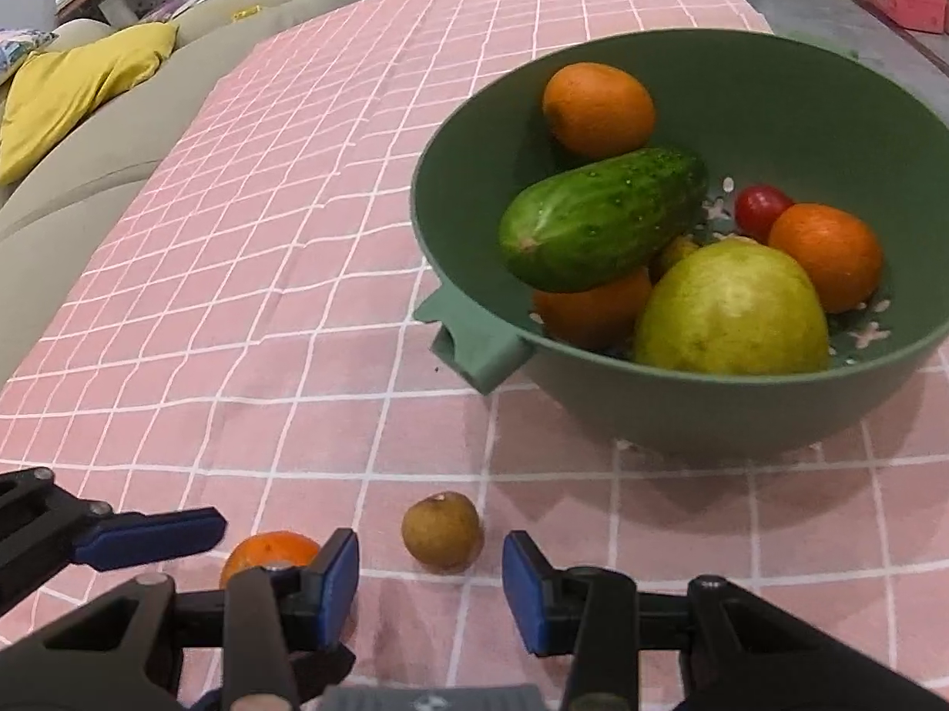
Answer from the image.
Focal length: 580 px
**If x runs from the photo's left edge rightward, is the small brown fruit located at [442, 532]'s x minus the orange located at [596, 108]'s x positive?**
no

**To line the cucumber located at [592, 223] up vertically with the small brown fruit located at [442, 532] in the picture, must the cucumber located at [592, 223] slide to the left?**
yes

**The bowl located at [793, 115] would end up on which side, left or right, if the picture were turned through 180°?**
left

